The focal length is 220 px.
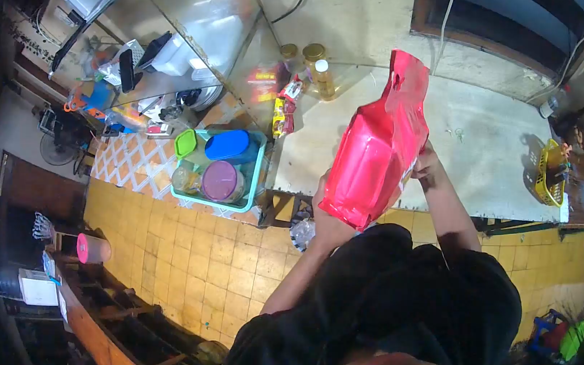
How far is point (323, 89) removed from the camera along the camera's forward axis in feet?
2.331

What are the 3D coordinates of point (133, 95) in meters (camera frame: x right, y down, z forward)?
(-0.746, -0.396, 0.790)

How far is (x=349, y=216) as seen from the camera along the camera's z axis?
26.9cm

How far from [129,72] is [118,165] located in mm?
739

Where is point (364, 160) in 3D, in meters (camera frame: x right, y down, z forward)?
(0.076, -0.022, 0.226)

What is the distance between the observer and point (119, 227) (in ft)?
6.706

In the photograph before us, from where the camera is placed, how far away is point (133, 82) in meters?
0.628

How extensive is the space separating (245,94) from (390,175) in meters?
0.776

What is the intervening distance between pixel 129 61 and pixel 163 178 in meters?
0.571

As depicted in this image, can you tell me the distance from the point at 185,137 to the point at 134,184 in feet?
1.915

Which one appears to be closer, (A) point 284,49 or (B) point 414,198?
(B) point 414,198

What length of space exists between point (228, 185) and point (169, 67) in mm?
435

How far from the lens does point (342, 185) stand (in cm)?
25.9

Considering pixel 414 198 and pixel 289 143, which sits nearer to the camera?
pixel 414 198

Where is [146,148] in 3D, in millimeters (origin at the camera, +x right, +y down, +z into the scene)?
(-798, -175, 1021)

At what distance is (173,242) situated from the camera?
170.6 cm

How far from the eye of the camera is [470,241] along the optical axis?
31.6cm

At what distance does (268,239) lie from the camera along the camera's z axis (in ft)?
4.923

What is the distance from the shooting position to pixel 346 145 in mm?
236

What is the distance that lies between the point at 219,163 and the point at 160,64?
39.7cm
